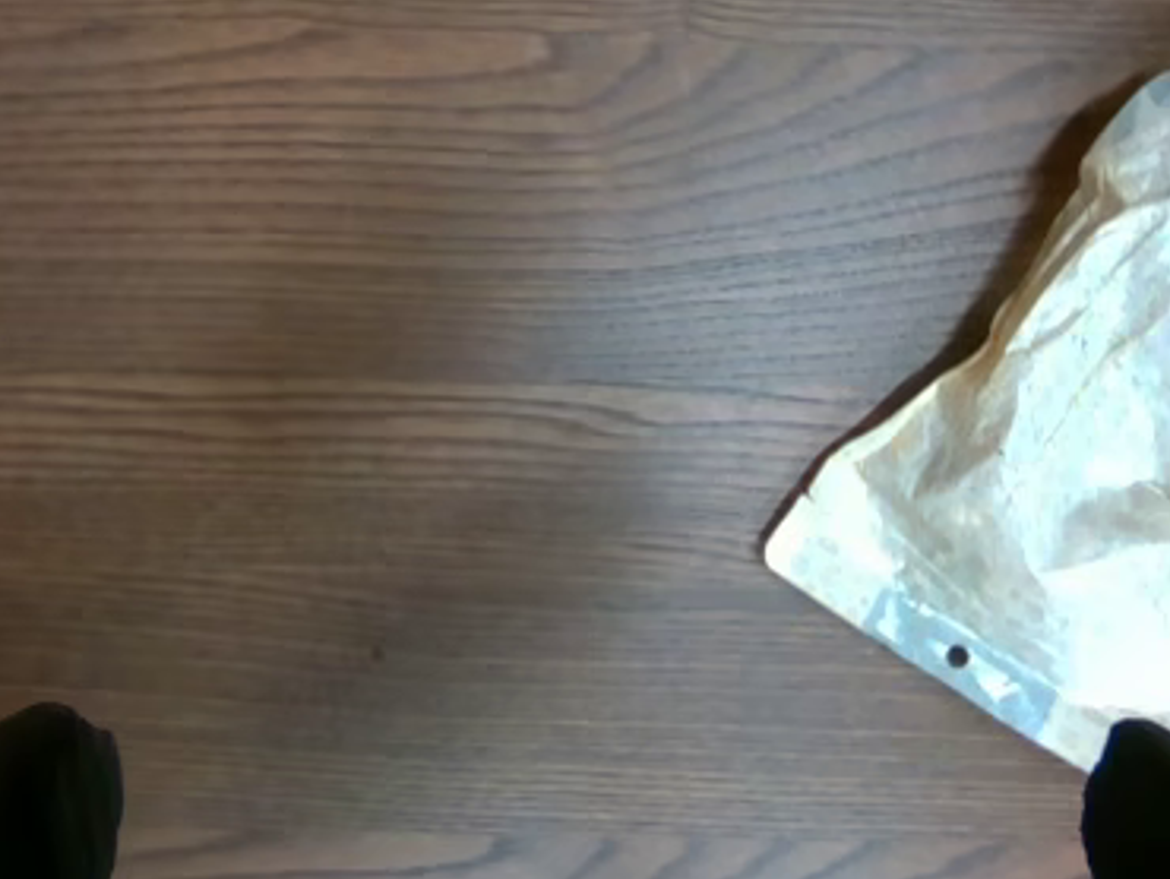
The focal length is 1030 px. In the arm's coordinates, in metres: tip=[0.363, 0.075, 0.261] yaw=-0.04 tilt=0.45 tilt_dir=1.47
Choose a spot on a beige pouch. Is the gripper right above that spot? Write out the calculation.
Beige pouch: at (1019, 529)
Going straight down, the gripper lands at: (566, 491)
Offset right in the picture ~ 0.146 m
Offset up in the picture ~ -0.008 m
Picture right, in the arm's axes = (cos(yaw), sin(yaw)) = (cos(-0.04), sin(-0.04)) = (0.999, -0.040)
Picture up, in the arm's axes = (-sin(yaw), cos(yaw)) = (0.040, 0.999)
Move = offset right * picture right + offset up * picture up = 0.146 * (0.999, -0.040) + (-0.008) * (0.040, 0.999) = (0.146, -0.014) m
Goal = tip + move = (0.363, 0.075) + (0.146, -0.014) = (0.509, 0.061) m
Length of the move = sqrt(0.146**2 + (-0.014)**2) = 0.147 m
Lined up (within 0.02 m)? 0.147 >= 0.02, so no
